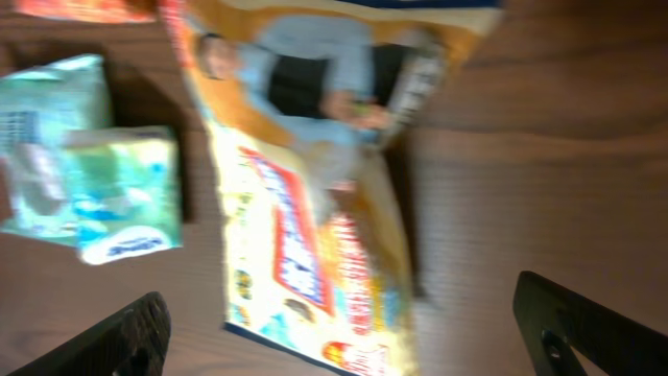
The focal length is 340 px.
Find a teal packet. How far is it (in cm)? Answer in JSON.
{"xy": [121, 184], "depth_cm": 18.0}
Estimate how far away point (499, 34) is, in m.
0.14
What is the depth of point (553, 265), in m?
0.18
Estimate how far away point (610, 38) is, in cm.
13.5
